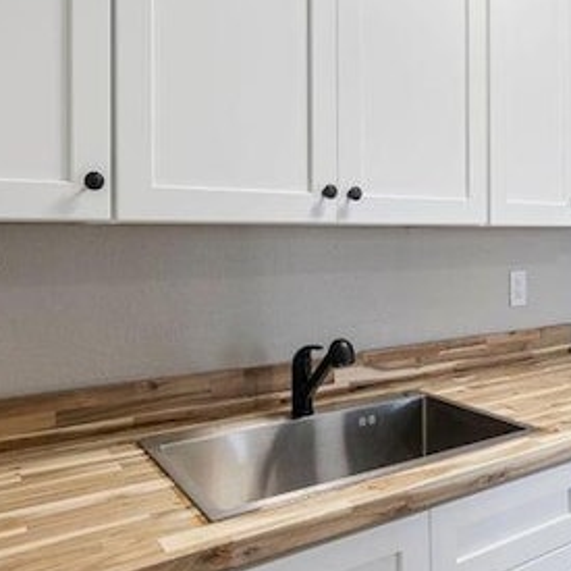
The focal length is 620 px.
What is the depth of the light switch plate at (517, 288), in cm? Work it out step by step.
Opposite edges: (518, 269), (517, 307)
Physical size ~ 13.3 cm
Apparent size = sqrt((518 - 517)**2 + (307 - 269)**2) = 38 px
Distance from the camera = focal length * physical size / apparent size = 620 * 13.3 / 38 = 217.0 cm
